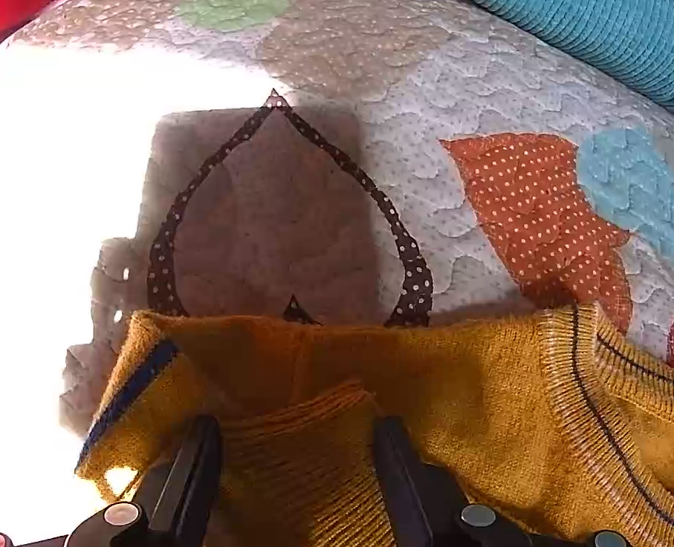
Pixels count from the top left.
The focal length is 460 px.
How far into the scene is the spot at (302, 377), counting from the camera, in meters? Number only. 0.127
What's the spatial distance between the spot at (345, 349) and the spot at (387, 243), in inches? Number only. 2.1
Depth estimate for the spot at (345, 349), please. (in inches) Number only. 5.2
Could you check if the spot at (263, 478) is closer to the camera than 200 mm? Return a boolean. True
